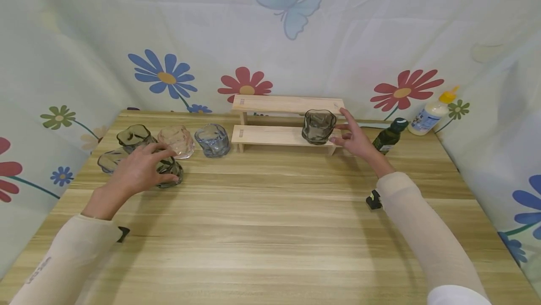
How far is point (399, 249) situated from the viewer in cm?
44.0

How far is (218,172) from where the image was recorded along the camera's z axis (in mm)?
538

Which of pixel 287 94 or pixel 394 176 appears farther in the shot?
pixel 287 94

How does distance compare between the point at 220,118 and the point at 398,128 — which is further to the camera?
the point at 220,118

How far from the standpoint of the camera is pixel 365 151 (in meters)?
0.48

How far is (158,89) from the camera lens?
591mm

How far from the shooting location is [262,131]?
0.56 meters

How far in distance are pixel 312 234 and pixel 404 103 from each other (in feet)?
1.61

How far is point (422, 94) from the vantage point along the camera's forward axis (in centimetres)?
57.8

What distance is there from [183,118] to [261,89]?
11.29 inches

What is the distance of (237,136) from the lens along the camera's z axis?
1.804ft

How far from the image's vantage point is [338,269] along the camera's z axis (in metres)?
0.41

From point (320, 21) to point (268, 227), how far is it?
1.600ft

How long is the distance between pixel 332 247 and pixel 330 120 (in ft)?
1.06

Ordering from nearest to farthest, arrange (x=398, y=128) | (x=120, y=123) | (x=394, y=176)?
(x=394, y=176) < (x=398, y=128) < (x=120, y=123)

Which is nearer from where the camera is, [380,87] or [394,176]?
[394,176]

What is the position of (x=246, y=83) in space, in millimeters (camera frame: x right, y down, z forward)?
(-79, -208, 556)

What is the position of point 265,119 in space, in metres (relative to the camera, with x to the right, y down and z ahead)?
(-0.033, -0.123, 0.667)

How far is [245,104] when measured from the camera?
542 millimetres

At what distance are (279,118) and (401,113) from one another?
1.232 ft

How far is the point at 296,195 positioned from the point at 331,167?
0.14 m

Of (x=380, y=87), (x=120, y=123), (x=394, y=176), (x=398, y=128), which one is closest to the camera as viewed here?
(x=394, y=176)

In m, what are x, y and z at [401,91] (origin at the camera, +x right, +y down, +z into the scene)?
(0.345, -0.188, 0.568)
